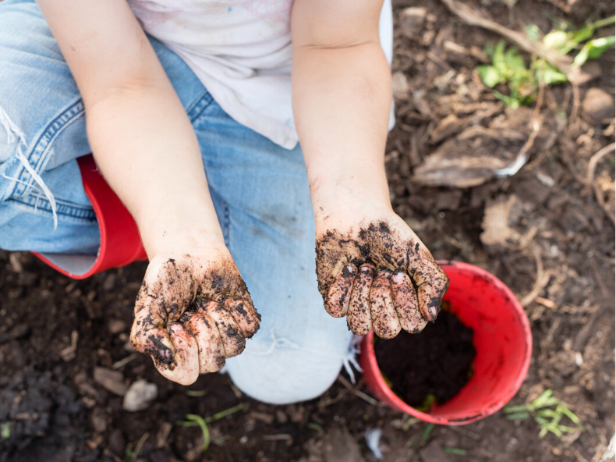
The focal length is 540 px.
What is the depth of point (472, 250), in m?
0.507
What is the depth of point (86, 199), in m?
0.384
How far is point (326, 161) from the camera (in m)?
0.326
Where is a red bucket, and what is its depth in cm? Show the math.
Position in the image: (488, 342)
Edges: (419, 419), (511, 293)
Span in pixels = sqrt((511 - 419)^2 + (419 - 293)^2) = 156 px
Physical span ≈ 12.8 cm
Depth = focal length * physical span / span in pixels = 540 * 12.8 / 156 = 44.3 cm
